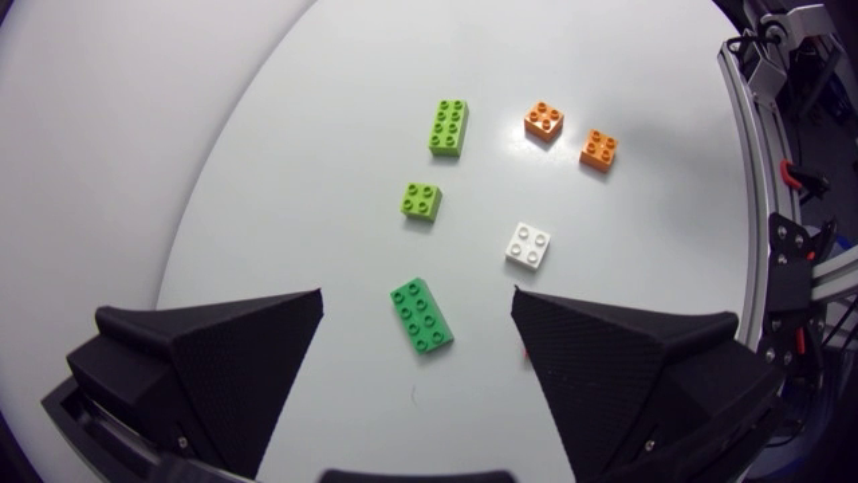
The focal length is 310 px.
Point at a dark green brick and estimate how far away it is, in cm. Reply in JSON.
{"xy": [422, 315], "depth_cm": 25.6}
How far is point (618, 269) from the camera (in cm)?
22.6
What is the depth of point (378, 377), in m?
0.269
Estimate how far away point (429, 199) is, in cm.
29.2
